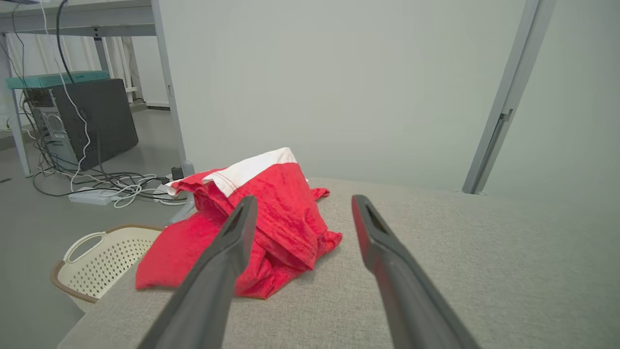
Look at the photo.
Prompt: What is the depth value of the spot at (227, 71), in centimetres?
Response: Around 71.6 cm.

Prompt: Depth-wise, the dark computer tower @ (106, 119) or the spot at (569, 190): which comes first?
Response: The spot at (569, 190) sits closer.

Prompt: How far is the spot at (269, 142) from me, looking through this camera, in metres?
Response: It's roughly 0.796 m from the lens.

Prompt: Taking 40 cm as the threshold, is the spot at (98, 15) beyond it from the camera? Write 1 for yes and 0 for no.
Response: 1

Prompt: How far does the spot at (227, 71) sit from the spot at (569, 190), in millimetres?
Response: Straight line: 1122 mm.

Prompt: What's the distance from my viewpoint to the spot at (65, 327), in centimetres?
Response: Estimated at 57.4 cm.

